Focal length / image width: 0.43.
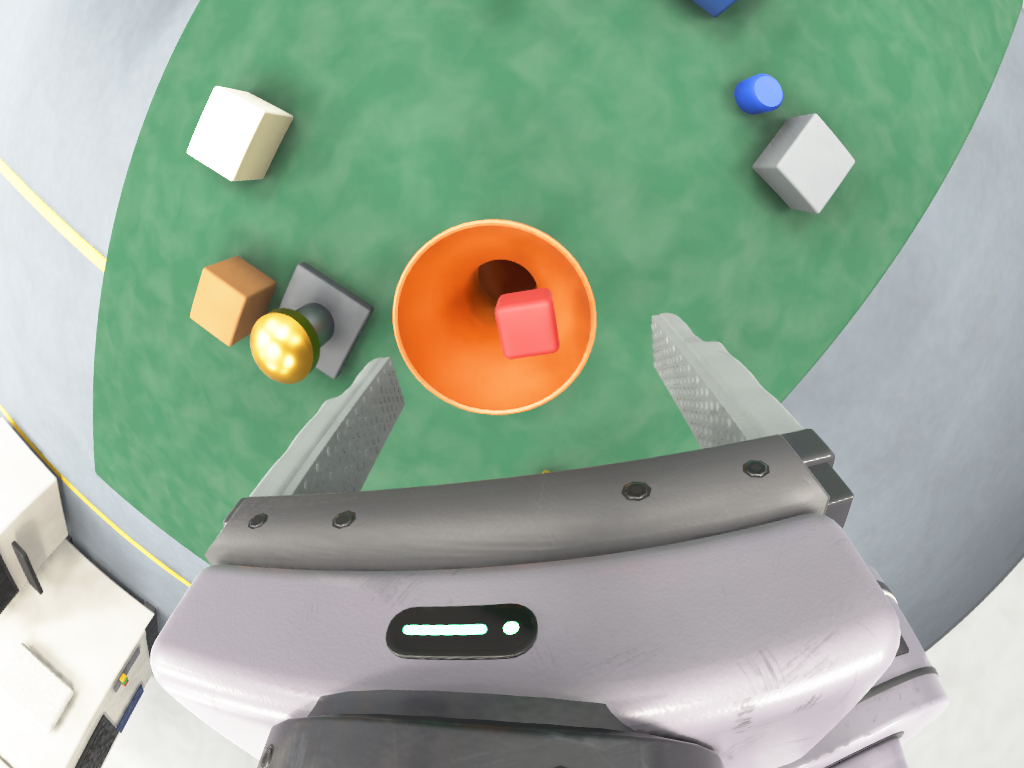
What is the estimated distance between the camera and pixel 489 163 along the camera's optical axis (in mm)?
351

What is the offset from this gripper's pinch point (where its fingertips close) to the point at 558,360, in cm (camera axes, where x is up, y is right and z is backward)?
(0.6, 2.6, -9.9)

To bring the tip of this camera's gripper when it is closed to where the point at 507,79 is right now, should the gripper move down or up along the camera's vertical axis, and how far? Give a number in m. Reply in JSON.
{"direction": "up", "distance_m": 0.249}

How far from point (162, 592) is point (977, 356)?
4610 mm

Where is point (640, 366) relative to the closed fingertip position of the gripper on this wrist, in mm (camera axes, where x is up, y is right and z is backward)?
(8, 122, -239)

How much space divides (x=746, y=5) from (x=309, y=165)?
439 mm

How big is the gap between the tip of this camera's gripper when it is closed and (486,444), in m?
0.298

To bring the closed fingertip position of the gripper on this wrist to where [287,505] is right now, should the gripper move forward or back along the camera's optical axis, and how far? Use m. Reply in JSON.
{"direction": "back", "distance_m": 0.106}

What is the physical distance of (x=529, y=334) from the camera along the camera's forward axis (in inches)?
8.83

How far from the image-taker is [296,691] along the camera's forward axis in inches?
1.62

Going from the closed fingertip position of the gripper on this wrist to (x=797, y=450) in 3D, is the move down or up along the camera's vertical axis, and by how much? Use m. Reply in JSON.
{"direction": "down", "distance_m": 0.023}

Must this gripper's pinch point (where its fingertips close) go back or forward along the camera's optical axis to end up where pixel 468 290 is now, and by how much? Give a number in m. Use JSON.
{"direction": "forward", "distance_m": 0.151}

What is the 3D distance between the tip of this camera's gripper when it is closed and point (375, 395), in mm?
62

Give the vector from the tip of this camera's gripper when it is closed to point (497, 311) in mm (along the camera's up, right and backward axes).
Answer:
(27, -12, -36)

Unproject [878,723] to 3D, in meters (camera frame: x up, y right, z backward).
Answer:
(-0.363, 0.391, -0.256)

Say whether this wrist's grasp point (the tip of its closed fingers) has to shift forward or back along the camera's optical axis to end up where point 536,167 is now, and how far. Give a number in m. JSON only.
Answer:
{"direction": "forward", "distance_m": 0.165}

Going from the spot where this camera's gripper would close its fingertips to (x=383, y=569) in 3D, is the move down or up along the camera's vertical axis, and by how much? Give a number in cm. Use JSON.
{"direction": "down", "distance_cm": 3.8}

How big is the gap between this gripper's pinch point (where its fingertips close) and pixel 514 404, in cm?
10.0

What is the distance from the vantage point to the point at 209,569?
6.2 cm

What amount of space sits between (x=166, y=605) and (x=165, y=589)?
27.2 centimetres
